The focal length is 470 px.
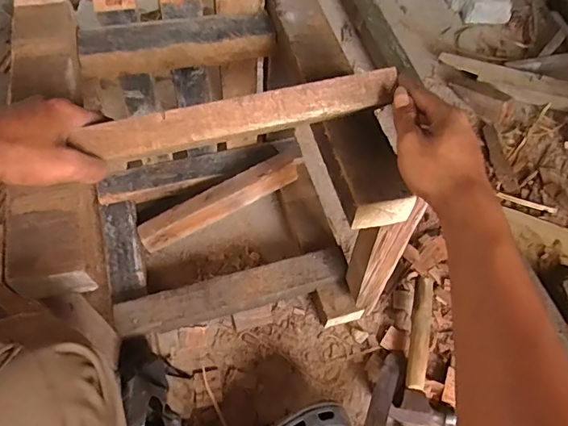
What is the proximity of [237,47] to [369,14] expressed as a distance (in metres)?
0.588

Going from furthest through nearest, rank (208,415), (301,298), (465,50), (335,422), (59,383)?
(465,50) > (301,298) > (208,415) > (335,422) > (59,383)

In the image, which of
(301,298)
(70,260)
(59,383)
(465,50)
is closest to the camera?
(59,383)

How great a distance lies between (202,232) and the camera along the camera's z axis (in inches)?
33.40

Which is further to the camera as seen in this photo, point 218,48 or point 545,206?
point 545,206

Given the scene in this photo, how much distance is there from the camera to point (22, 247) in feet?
1.333

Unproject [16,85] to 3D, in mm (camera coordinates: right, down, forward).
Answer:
(-282, -135, 498)

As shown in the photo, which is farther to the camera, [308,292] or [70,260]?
[308,292]

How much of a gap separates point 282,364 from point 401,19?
3.008 feet

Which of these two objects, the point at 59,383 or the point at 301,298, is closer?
the point at 59,383

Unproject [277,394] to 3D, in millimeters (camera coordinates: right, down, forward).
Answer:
(-10, 274, 710)

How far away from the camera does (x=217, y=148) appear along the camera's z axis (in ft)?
2.848

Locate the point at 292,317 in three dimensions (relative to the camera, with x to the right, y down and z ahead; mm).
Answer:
(14, 171, 772)

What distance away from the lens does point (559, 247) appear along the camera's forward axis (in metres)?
0.836

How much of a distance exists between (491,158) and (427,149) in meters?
0.652

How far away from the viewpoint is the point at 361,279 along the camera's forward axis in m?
0.648

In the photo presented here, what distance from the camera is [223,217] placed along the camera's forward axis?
0.851 metres

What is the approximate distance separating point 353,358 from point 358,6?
803 mm

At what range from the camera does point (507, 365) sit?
261 mm

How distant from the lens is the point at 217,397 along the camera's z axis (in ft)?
2.291

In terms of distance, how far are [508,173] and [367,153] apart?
0.575m

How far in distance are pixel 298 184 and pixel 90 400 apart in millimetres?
621

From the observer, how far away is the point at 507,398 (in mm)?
252
